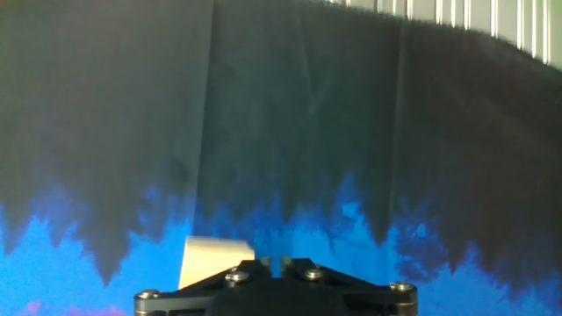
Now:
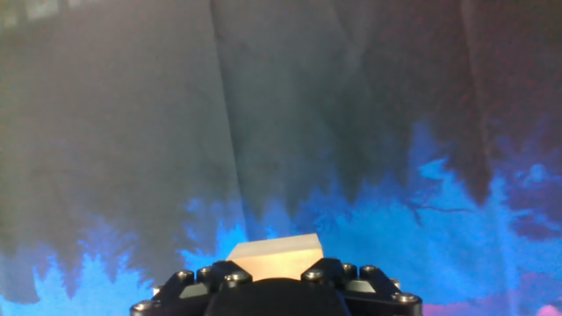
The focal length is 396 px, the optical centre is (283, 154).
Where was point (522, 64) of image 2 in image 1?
[427, 148]
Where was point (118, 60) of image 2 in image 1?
[117, 52]
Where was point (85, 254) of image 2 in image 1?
[34, 218]
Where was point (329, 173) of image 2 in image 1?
[273, 194]
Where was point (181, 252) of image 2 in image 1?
[129, 234]
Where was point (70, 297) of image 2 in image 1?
[8, 254]
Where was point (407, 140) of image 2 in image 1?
[337, 182]
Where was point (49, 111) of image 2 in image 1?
[36, 78]
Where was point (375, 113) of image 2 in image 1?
[319, 156]
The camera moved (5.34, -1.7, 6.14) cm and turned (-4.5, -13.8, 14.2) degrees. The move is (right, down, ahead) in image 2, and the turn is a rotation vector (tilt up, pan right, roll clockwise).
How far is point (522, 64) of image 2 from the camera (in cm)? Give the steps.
In image 1: (427, 148)
Lens distortion: small
Without the rotation = (427, 148) rotated by (4.5, 13.8, -14.2) degrees = (538, 61)
Disparity in x = 538 - 522 = 16 px
Pixels from centre = 538 - 283 = 255 px
Depth = (focal length · move right - pixels from centre · move ahead) / disparity = (396 · 5.34 - 255 · 6.14) / 16 = (2114.64 - 1565.7) / 16 = 548.94 / 16 = 34.3 cm
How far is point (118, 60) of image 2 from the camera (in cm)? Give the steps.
In image 1: (117, 52)
Lens distortion: small
Without the rotation = (117, 52) rotated by (4.5, 13.8, -14.2) degrees = (196, 58)
Disparity in x = 196 - 118 = 78 px
Pixels from centre = 196 - 283 = -87 px
Depth = (focal length · move right - pixels from centre · move ahead) / disparity = (396 · 5.34 - (-87) · 6.14) / 78 = (2114.64 - (-534.18)) / 78 = 2648.82 / 78 = 34.0 cm
